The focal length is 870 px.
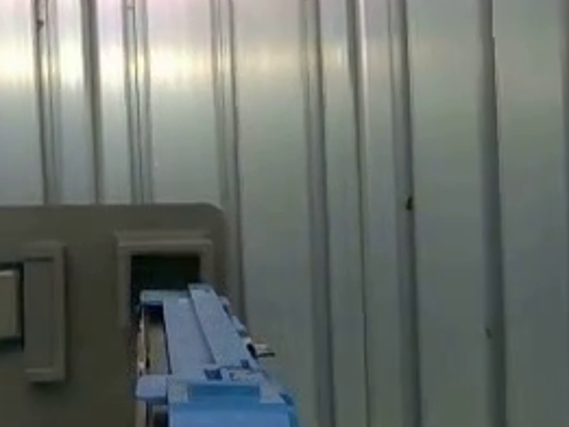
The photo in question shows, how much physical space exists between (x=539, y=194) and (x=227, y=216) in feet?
0.475

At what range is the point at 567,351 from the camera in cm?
42.6

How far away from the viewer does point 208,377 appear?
14.8cm

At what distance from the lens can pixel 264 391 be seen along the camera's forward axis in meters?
0.139

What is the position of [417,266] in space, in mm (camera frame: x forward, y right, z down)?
(412, 60, 24)

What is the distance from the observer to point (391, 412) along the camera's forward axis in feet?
1.352

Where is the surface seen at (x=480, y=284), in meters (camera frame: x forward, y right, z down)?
(0.417, 0.089, 0.032)

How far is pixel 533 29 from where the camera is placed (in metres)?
0.416

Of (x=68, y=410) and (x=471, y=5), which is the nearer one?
(x=68, y=410)

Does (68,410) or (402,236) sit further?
(402,236)

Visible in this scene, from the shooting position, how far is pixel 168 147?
389mm

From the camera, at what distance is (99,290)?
377 millimetres

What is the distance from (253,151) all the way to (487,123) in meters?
0.109

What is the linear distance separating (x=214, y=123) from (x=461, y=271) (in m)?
0.133

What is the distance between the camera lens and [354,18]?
40.4 cm

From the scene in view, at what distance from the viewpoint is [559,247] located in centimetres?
42.3

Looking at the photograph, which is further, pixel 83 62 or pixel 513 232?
pixel 513 232

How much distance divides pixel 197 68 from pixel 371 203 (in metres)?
0.101

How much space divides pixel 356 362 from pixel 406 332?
28 mm

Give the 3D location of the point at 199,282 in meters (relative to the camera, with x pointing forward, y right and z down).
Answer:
(0.368, -0.037, 0.029)

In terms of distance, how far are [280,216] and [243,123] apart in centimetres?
4.6
